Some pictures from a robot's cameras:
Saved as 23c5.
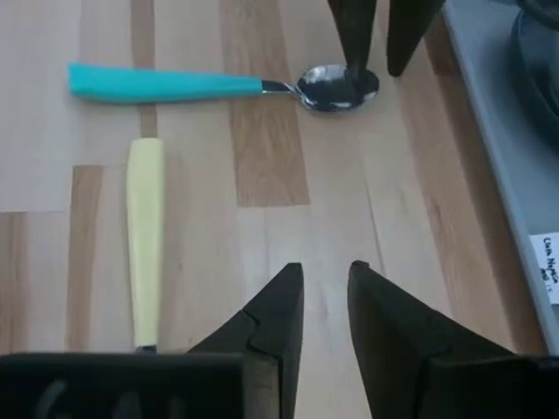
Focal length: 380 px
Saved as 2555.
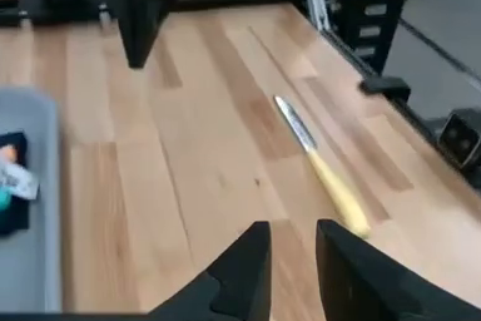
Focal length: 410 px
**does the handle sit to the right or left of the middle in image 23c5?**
left

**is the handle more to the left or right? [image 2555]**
right

